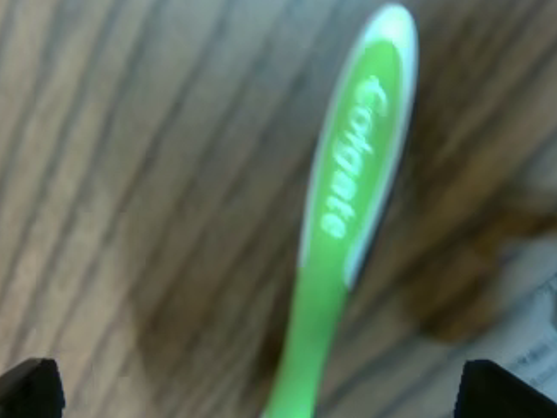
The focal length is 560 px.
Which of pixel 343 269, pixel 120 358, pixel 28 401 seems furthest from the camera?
pixel 120 358

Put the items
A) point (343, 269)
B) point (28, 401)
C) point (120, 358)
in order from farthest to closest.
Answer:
point (120, 358), point (343, 269), point (28, 401)

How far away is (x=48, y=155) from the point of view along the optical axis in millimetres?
117

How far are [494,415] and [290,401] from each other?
0.044 m

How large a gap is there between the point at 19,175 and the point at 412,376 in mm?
94

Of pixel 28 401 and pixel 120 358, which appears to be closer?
pixel 28 401

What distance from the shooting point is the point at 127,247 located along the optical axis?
12.0 centimetres

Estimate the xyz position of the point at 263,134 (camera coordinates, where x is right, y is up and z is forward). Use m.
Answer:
(-0.003, 0.014, 0.106)

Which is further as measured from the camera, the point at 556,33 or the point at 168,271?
the point at 168,271

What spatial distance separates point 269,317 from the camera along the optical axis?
11.8 centimetres

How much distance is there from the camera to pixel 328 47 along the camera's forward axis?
0.322 feet

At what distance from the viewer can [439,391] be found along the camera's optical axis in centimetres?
11.5

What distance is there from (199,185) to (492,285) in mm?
59

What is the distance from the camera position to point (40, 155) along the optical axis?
117 millimetres

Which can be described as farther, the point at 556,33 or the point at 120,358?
the point at 120,358

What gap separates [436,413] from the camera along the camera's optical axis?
0.383 feet

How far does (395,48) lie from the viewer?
0.306 ft

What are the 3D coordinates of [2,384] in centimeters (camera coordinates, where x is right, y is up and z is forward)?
(-4.0, -2.6, 8.0)

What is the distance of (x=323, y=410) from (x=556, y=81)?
80 mm

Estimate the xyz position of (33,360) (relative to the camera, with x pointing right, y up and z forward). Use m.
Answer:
(-0.040, -0.025, 0.089)

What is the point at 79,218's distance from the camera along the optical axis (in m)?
0.120

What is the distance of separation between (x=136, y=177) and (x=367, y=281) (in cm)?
5.2

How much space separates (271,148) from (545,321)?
0.060 m
